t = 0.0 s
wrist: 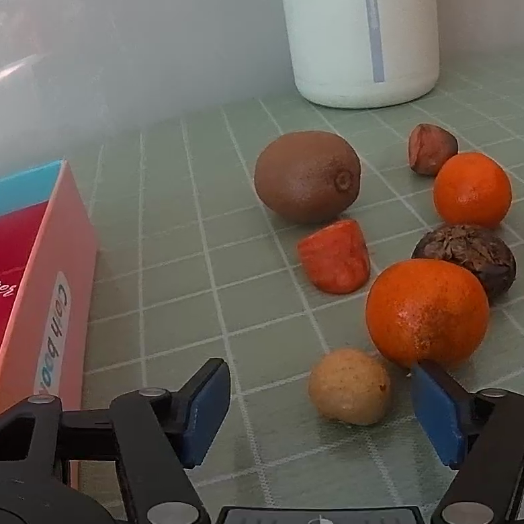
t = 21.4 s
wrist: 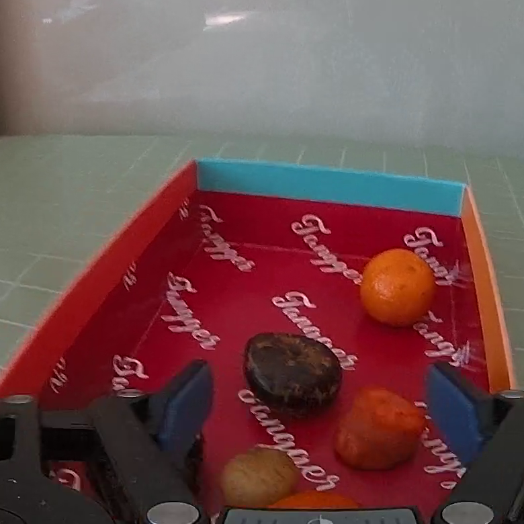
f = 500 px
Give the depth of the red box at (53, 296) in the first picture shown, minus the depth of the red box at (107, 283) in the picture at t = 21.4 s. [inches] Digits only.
-1.2
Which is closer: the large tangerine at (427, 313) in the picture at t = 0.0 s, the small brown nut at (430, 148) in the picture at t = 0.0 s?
large tangerine
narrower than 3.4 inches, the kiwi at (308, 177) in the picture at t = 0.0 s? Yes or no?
Yes
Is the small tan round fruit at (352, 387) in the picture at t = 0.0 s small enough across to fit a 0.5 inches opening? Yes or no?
No
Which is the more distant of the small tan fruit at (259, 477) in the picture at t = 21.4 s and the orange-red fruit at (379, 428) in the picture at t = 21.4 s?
orange-red fruit
